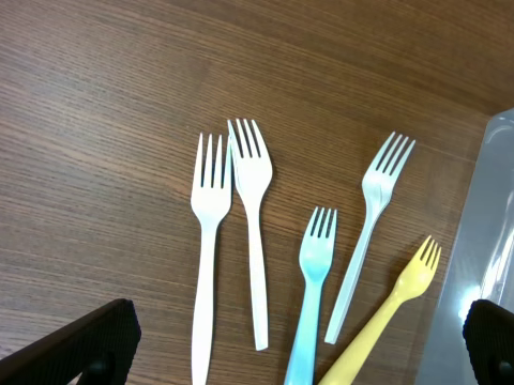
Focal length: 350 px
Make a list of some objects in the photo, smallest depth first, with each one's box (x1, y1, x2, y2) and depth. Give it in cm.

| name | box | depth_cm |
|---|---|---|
| white plastic fork | [191, 134, 232, 385] | 24.2 |
| white plastic fork | [228, 119, 273, 351] | 24.6 |
| blue plastic fork | [285, 207, 337, 385] | 25.7 |
| white plastic fork | [324, 133, 415, 344] | 27.2 |
| yellow plastic utensil | [319, 236, 441, 385] | 27.2 |

